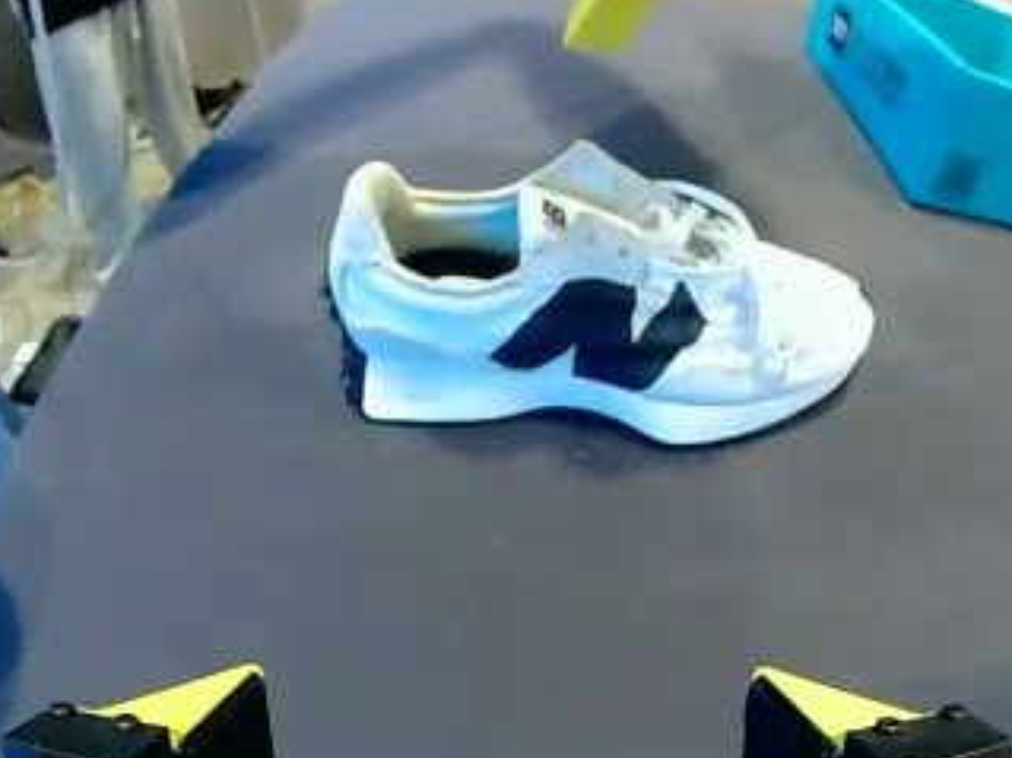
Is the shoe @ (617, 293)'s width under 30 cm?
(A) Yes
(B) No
(A) Yes
